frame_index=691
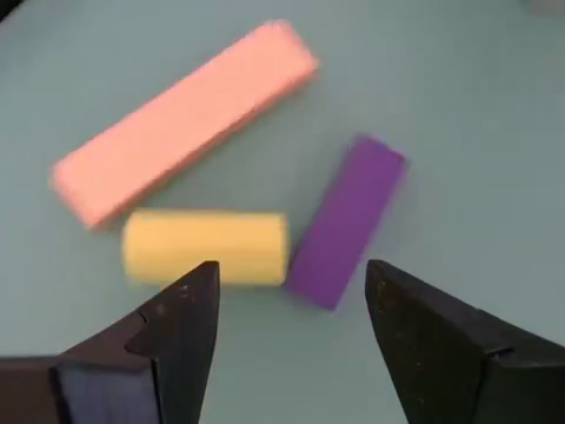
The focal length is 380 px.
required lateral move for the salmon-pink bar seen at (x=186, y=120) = left
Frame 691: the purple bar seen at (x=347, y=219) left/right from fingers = 2.7 cm right
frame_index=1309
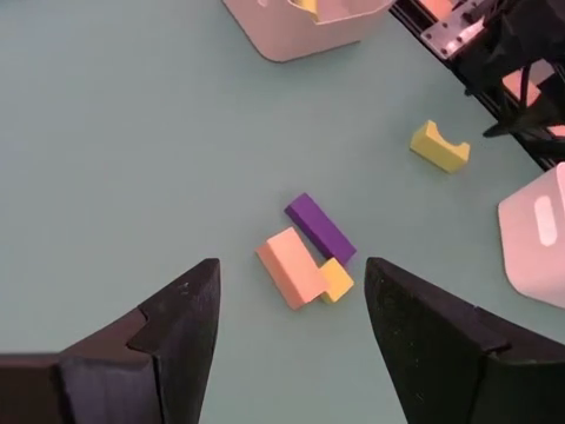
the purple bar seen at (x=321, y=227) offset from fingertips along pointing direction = 23.8 cm
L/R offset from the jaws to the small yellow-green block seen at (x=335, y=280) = 5.9 cm right
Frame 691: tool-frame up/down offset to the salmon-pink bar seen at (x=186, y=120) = 3.8 cm up
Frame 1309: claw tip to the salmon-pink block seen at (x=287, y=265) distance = 20.8 cm
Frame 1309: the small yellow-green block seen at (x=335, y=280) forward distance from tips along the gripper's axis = 20.3 cm
